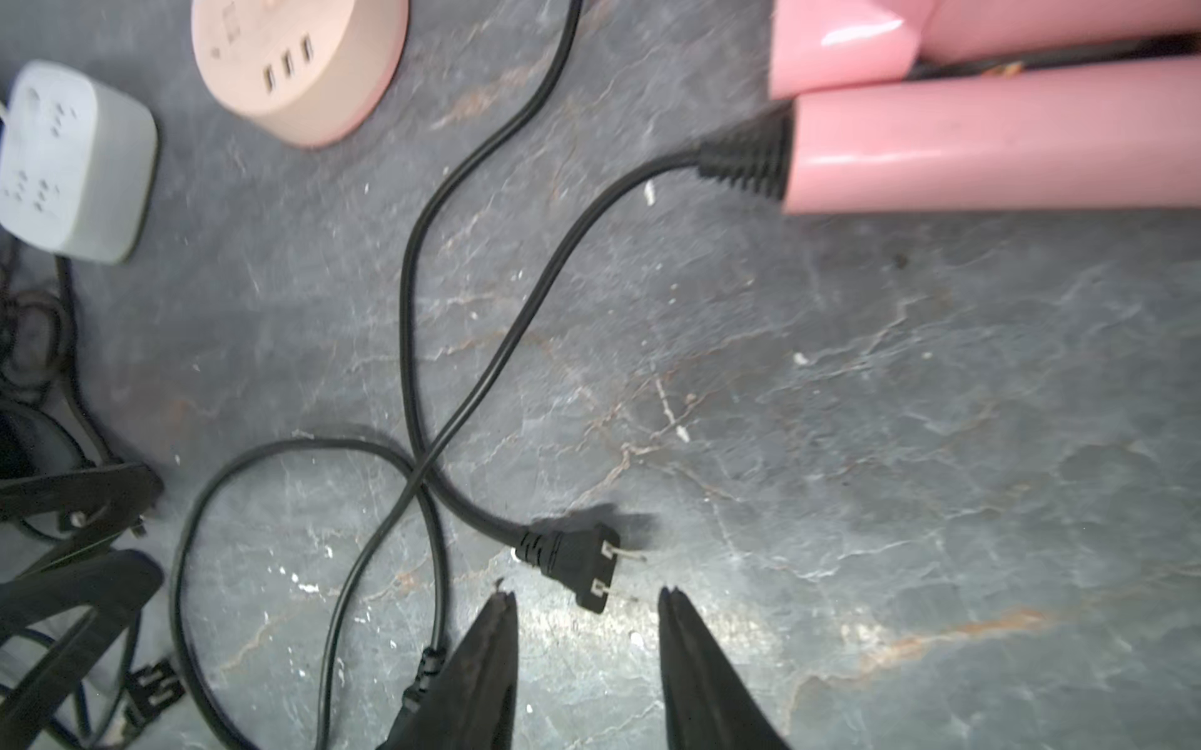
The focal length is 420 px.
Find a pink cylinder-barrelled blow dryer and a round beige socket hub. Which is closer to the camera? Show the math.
Pink cylinder-barrelled blow dryer: at (1082, 136), depth: about 10.5 cm
Round beige socket hub: at (298, 60), depth: about 18.7 cm
Compare the depths: 10.5 < 18.7
Closer: pink cylinder-barrelled blow dryer
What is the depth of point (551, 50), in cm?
18.2
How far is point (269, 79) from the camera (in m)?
0.194
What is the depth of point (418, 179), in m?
0.201
